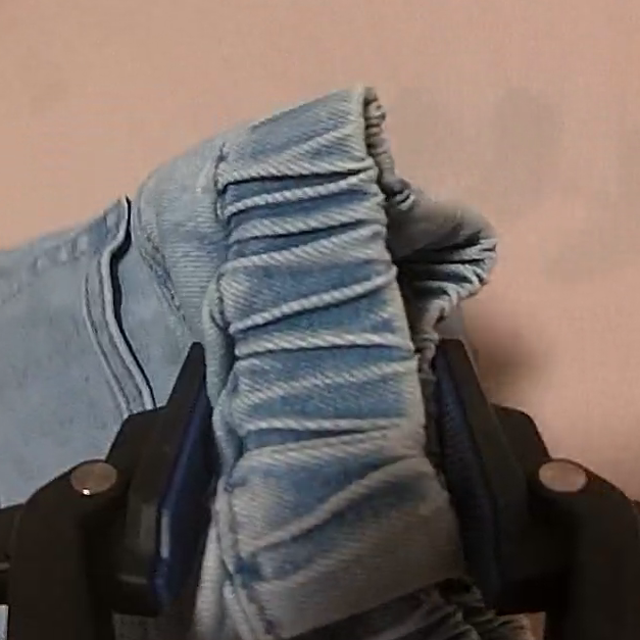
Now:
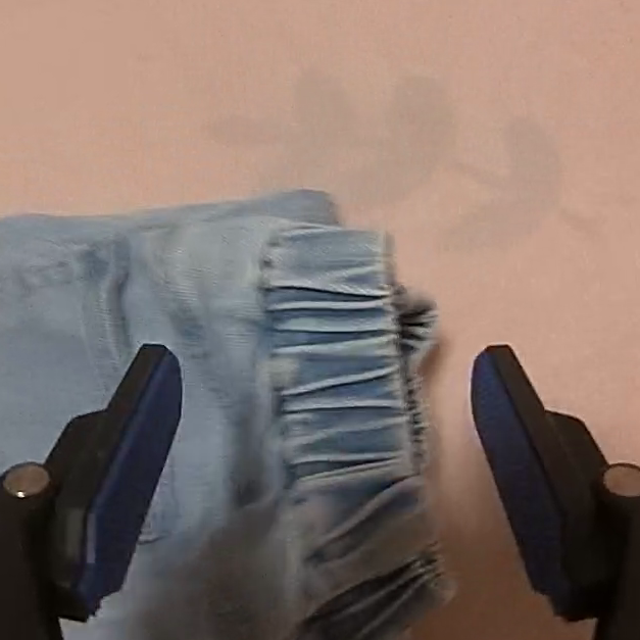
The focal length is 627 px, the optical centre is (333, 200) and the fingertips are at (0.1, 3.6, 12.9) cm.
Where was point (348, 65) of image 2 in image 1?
[447, 79]
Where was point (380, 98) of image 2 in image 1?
[483, 112]
